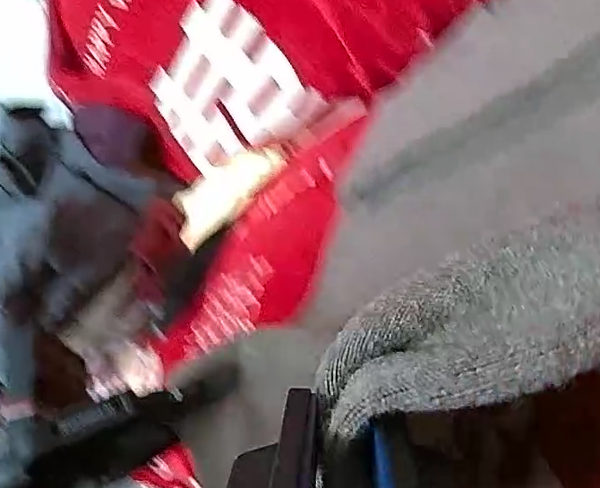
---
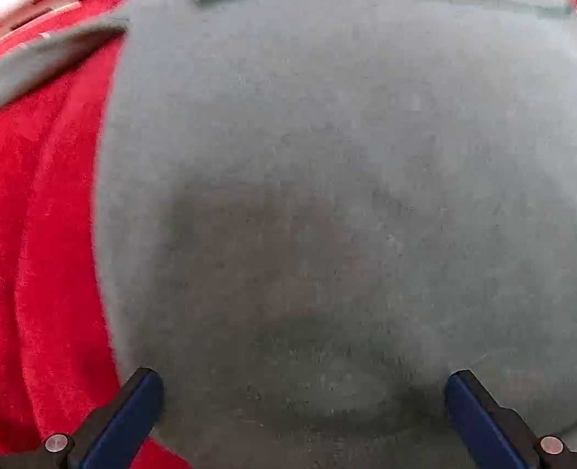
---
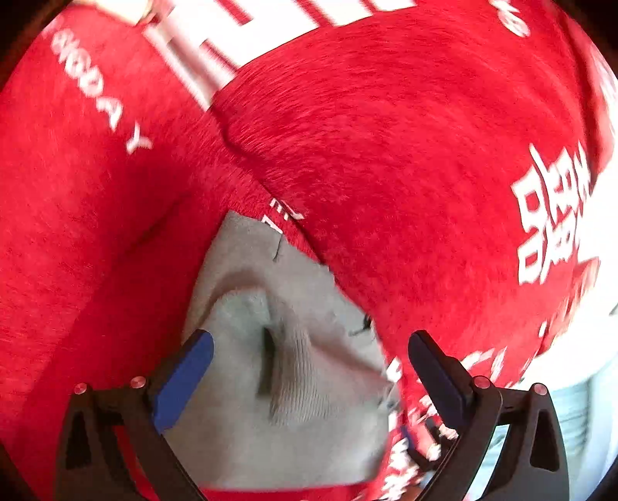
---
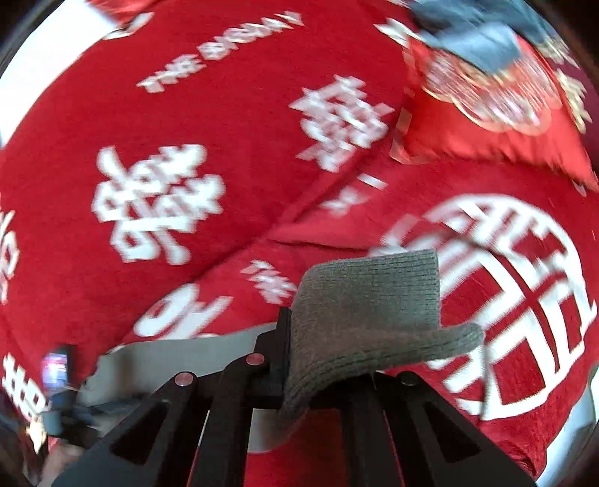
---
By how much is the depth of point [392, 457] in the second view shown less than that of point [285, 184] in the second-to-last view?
6.7 inches
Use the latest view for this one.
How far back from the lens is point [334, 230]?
12.2 inches
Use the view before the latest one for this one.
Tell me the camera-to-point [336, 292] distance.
13.6 inches
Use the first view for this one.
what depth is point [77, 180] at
40.1 inches
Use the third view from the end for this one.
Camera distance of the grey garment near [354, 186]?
5.0 inches
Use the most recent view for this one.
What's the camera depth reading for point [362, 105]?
13.3 inches
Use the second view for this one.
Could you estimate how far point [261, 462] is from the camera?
3.9 inches
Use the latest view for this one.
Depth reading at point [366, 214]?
12.0 inches
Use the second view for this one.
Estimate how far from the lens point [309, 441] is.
4.0 inches
